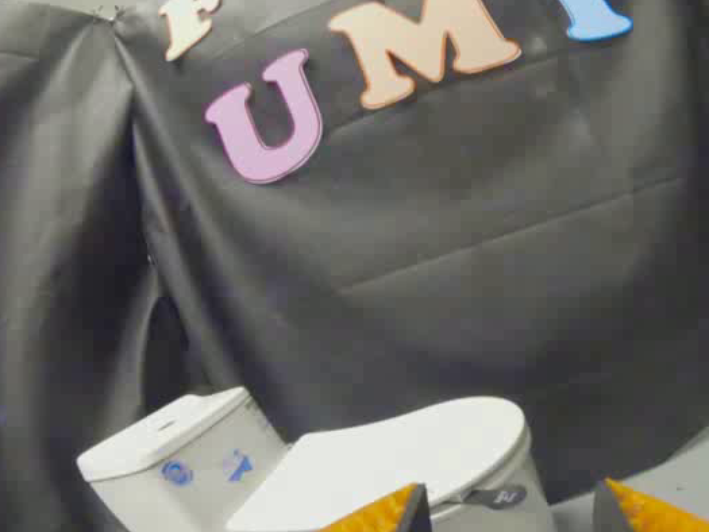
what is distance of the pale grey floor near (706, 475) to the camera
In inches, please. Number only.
18.8
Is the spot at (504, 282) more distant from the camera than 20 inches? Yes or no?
yes
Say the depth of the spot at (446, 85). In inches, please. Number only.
32.3
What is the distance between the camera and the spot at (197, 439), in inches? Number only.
18.5
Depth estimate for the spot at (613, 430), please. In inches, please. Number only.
27.8
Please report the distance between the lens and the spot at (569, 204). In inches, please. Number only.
28.6
